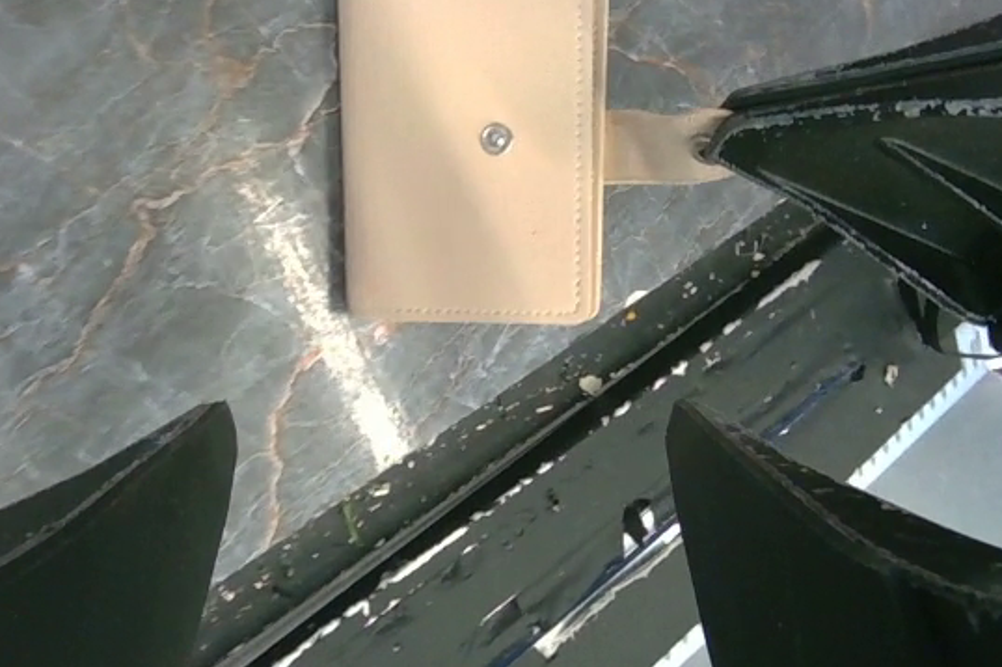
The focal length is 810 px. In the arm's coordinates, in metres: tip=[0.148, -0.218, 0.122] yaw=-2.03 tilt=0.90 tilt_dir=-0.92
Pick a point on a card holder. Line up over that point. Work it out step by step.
Card holder: pixel (488, 144)
Going straight down, the gripper lands at: (273, 348)
Error right in the picture ≈ 0.052 m
Error up in the picture ≈ 0.060 m
Picture right, in the arm's axes = (cos(yaw), sin(yaw)) = (cos(-2.03), sin(-2.03)) = (-0.443, -0.896)
Picture up, in the arm's axes = (-sin(yaw), cos(yaw)) = (0.896, -0.443)
Move = error right * picture right + error up * picture up = 0.052 * (-0.443, -0.896) + 0.060 * (0.896, -0.443) = (0.031, -0.073) m
Target = tip + move = (0.148, -0.218) + (0.031, -0.073) = (0.179, -0.291) m
Length of the move = sqrt(0.031^2 + (-0.073)^2) = 0.079 m
Lined up before the move (within 0.02 m)? 0.079 >= 0.02, so no
